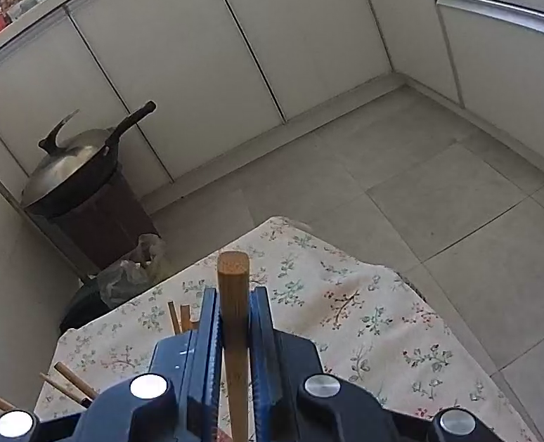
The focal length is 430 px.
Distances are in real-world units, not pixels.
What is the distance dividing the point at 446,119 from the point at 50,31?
116.5 centimetres

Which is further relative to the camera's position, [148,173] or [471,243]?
[148,173]

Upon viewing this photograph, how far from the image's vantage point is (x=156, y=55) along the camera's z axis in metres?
1.141

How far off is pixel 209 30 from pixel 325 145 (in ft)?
1.640

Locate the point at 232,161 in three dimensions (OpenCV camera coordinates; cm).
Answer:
(-12.8, -19.1, 139.7)

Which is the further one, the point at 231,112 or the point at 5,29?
the point at 231,112

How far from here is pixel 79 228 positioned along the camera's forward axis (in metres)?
1.072

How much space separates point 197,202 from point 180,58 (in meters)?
0.469

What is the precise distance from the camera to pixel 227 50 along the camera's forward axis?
1.185m

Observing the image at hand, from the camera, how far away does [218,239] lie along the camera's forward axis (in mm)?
1201

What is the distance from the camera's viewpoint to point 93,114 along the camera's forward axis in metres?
1.184

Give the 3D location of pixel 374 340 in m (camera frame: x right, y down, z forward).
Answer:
(0.116, 0.133, 0.464)

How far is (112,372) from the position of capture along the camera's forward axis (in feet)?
1.894

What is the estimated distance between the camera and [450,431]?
66 mm

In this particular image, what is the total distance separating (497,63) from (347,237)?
52.1 centimetres

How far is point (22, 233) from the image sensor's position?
1.073 meters

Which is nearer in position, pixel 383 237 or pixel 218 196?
pixel 383 237
